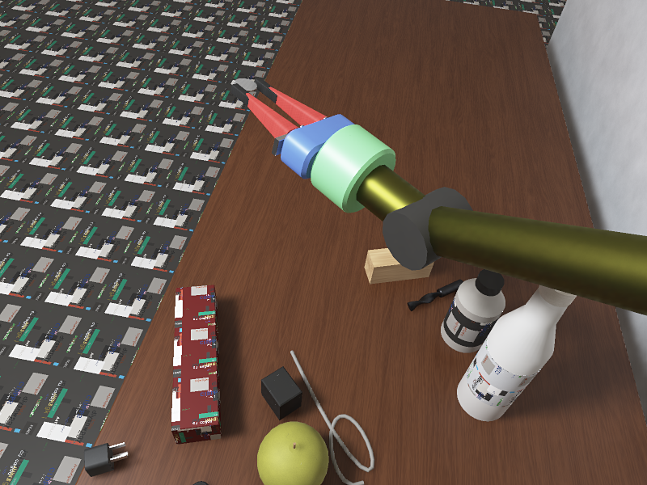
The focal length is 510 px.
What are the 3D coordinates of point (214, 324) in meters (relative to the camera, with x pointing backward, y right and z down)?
(-0.605, -0.130, 0.098)

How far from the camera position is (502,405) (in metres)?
0.56

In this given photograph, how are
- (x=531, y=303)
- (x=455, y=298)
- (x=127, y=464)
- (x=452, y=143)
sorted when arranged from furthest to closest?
1. (x=452, y=143)
2. (x=455, y=298)
3. (x=127, y=464)
4. (x=531, y=303)

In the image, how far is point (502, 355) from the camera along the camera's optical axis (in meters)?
0.50

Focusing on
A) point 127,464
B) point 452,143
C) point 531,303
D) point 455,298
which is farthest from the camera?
point 452,143

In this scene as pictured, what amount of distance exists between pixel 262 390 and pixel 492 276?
0.30 metres

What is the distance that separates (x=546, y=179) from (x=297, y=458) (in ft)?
2.21

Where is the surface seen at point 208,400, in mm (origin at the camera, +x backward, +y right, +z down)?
(-543, -123, 169)

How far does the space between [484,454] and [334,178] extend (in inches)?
14.09

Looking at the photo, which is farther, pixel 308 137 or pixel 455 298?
pixel 455 298

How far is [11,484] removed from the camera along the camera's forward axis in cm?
107.8

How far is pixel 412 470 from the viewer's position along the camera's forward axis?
55.0 centimetres

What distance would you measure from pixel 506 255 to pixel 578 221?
574 mm

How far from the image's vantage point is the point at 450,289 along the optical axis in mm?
704

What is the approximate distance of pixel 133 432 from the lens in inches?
21.78

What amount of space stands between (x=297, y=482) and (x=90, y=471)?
8.29 inches

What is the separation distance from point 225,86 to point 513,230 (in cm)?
199.9

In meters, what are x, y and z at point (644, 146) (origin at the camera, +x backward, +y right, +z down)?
(-0.840, 0.533, -0.159)

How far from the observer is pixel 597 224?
957 millimetres

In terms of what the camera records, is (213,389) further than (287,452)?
Yes

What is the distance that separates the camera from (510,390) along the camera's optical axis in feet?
1.74

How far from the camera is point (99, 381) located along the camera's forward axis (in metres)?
1.24
